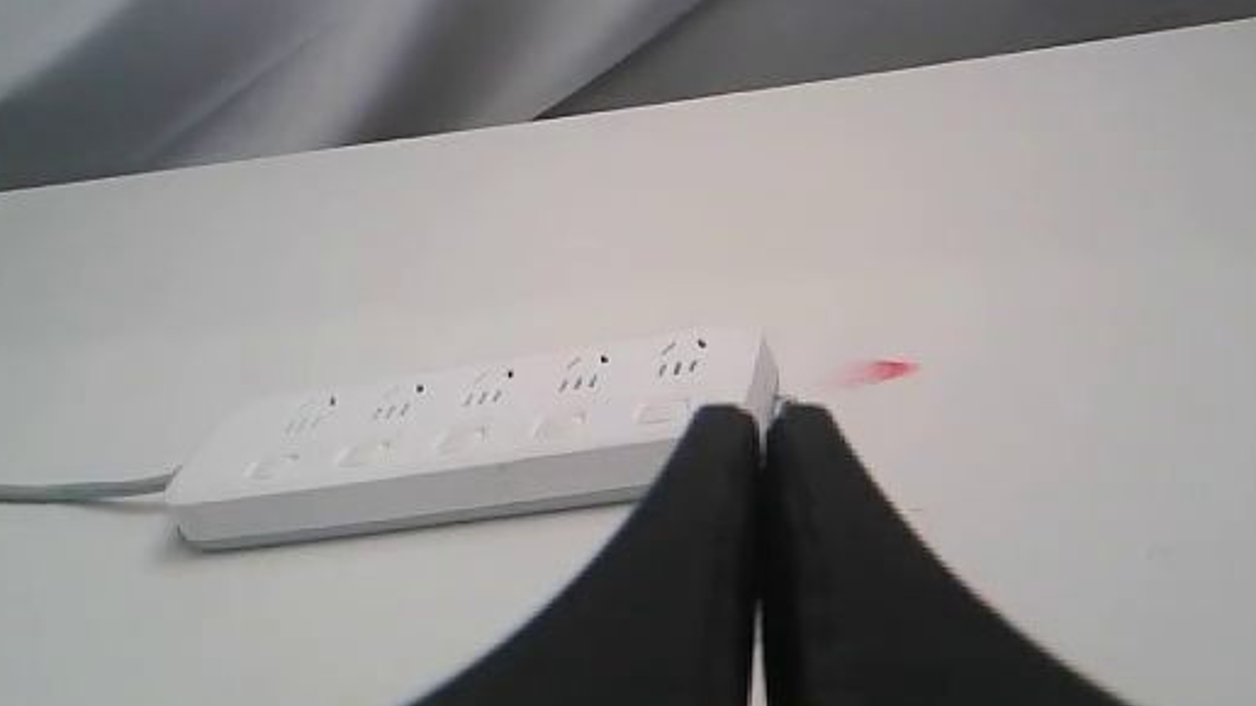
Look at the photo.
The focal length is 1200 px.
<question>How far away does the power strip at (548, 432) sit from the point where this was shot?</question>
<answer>441 millimeters.</answer>
